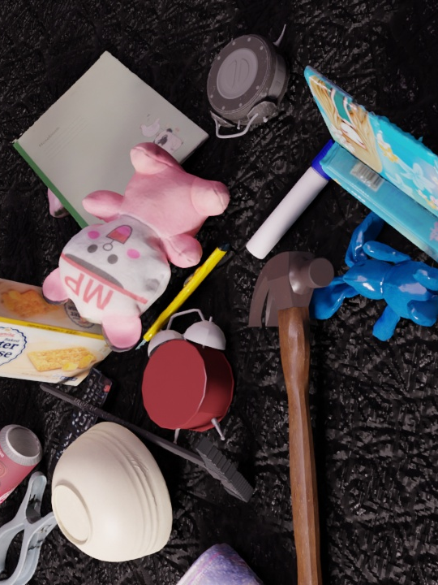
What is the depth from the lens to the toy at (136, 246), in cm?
80.7
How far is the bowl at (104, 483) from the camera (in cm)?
78.7
